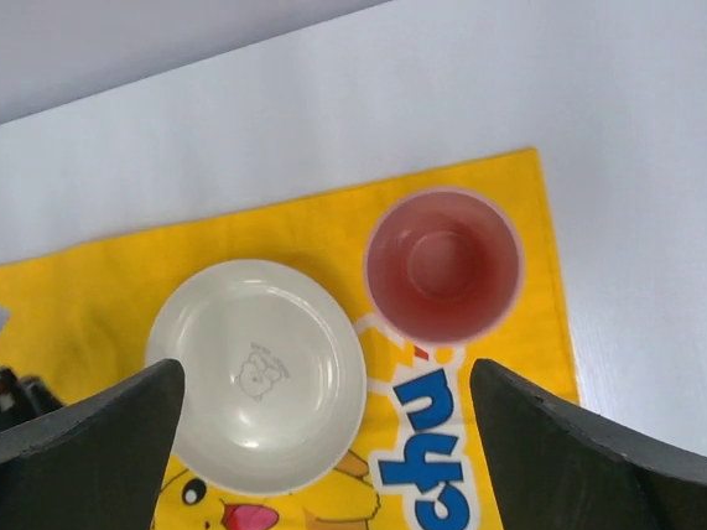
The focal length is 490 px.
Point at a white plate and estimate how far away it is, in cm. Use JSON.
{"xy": [268, 349], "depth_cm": 42.3}
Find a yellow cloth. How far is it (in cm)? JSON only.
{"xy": [83, 304], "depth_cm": 46.4}
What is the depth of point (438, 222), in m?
0.362
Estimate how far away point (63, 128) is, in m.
0.460
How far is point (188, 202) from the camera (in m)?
0.434
